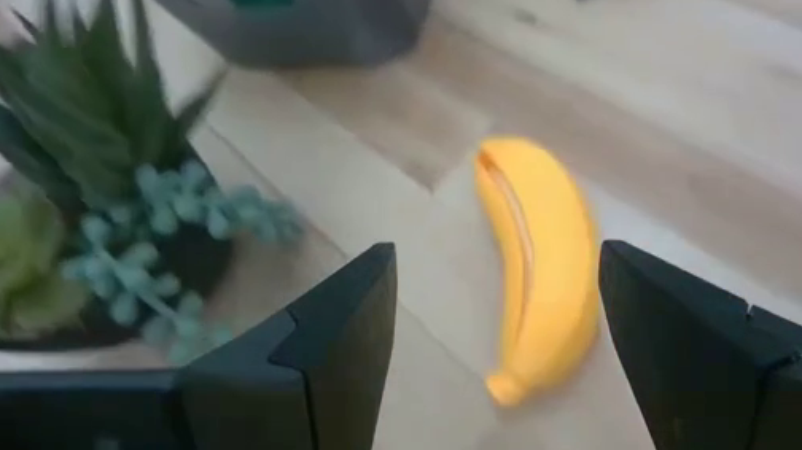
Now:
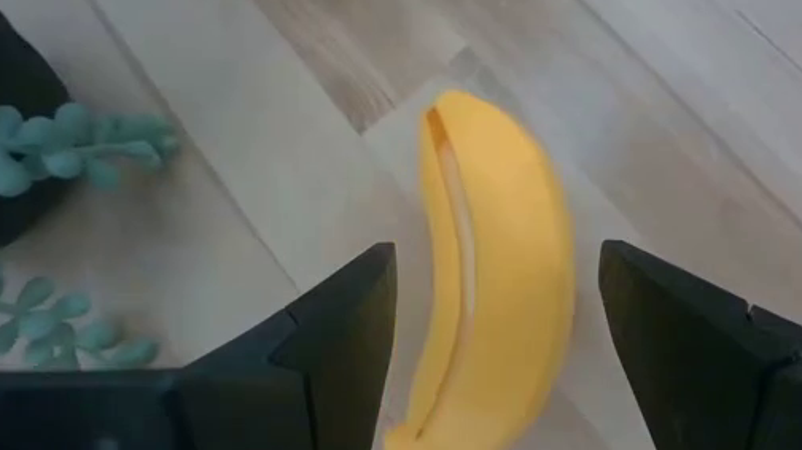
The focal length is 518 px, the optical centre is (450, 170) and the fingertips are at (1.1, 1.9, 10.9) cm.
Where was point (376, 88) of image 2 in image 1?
[436, 162]
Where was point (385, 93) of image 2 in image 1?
[443, 164]
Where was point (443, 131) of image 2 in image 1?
[490, 160]
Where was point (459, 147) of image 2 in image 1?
[504, 167]
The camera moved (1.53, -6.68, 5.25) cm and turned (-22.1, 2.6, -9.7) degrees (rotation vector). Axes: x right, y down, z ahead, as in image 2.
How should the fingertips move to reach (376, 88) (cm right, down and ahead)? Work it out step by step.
In image 1: (436, 162)
Lens distortion: small
Corrected for the turn = (436, 162) rotated by (22.1, -2.6, 9.7) degrees = (430, -54)
Shift in y = -54 - 88 = -142 px
Pixels from centre = -54 - 170 = -224 px
Depth = (focal length × move down - pixels from centre × move ahead) / shift = (518 × (-6.68) - (-224) × 5.25) / (-142) = (-3460.24 - (-1176)) / (-142) = -2284.24 / (-142) = 16.1 cm
Right of the camera = (x - centre x) × depth / focal length = (376 - 450) × 16.1 / 518 = -2.3 cm
Down from the camera = (y - centre y) × depth / focal length = (88 - 170) × 16.1 / 518 = -2.5 cm
Offset = (right, down, depth) - fingertips = (-2.3, -2.5, 16.1) - (1.1, 1.9, 10.9) = (-3.4, -4.4, 5.2) cm
Between the fingers? no
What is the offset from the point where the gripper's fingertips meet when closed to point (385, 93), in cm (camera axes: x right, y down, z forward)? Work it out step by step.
In image 1: (443, 164)
Lens distortion: small
Corrected for the turn = (443, 164) rotated by (22.1, -2.6, 9.7) degrees = (437, -50)
Shift in y = -50 - 93 = -143 px
Pixels from centre = -50 - 170 = -220 px
Depth = (focal length × move down - pixels from centre × move ahead) / shift = (518 × (-6.68) - (-220) × 5.25) / (-143) = (-3460.24 - (-1155)) / (-143) = -2305.24 / (-143) = 16.1 cm
Right of the camera = (x - centre x) × depth / focal length = (385 - 450) × 16.1 / 518 = -2.0 cm
Down from the camera = (y - centre y) × depth / focal length = (93 - 170) × 16.1 / 518 = -2.4 cm
Offset = (right, down, depth) - fingertips = (-2.0, -2.4, 16.1) - (1.1, 1.9, 10.9) = (-3.1, -4.3, 5.2) cm
Between the fingers? no
